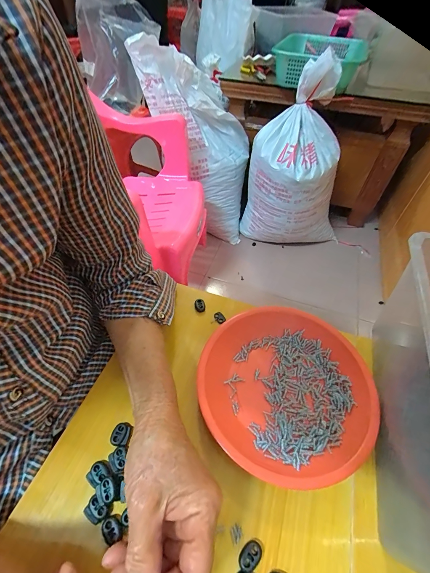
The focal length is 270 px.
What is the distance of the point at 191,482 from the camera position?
0.650 ft

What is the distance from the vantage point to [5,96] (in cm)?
15.1

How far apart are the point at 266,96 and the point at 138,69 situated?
0.42 meters

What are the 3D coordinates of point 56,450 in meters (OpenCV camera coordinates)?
(-0.164, 0.170, 0.279)

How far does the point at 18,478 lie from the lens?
0.926ft

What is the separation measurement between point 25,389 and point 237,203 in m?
1.02

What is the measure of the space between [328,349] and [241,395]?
125 mm

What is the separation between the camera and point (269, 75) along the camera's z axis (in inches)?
35.29

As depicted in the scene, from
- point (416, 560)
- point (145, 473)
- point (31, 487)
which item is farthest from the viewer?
point (31, 487)

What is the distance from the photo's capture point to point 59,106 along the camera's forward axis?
179mm

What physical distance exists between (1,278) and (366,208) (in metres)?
1.30

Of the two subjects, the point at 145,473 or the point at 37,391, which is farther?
the point at 37,391

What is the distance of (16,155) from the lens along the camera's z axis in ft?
0.54

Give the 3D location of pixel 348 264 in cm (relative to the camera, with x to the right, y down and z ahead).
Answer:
(56.2, -9.3, 113.3)

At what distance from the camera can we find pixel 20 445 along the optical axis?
27.6 centimetres

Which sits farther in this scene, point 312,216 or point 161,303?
point 312,216

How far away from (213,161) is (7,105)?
0.90 metres

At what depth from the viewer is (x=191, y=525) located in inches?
7.32

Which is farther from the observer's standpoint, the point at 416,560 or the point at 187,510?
the point at 416,560

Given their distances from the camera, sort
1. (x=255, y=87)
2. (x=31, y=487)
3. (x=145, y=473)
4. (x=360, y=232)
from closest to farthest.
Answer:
(x=145, y=473) < (x=31, y=487) < (x=255, y=87) < (x=360, y=232)

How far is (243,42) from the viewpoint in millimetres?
1035

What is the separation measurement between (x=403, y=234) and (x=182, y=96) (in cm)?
103.9

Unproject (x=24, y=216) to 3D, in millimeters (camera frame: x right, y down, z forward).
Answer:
(-127, -47, 179)
